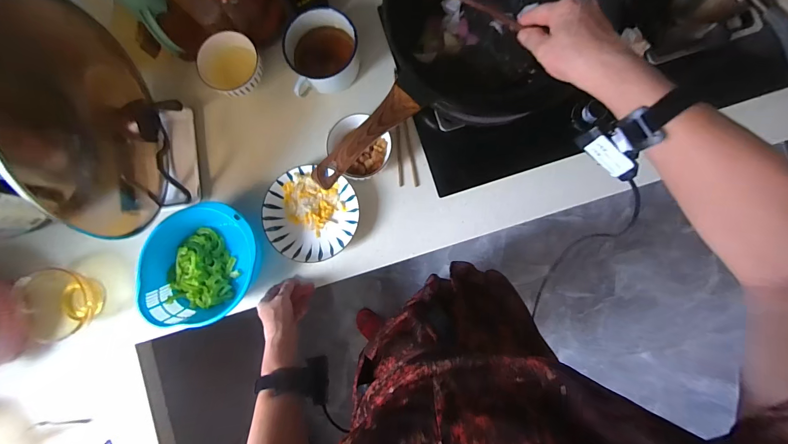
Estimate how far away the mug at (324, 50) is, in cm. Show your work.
Edge pixels: (321, 6), (321, 93)
Physical span ≈ 16.4 cm
Span in pixels = 93 - 6 = 87 px
Focal length ≈ 340 px
Depth = focal length · physical span / span in pixels = 340 · 16.4 / 87 = 64.1 cm
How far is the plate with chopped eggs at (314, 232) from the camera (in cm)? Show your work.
Edge pixels: (310, 164), (310, 263)
Physical span ≈ 18.6 cm
Span in pixels = 263 - 164 = 99 px
Depth = focal length · physical span / span in pixels = 340 · 18.6 / 99 = 63.9 cm
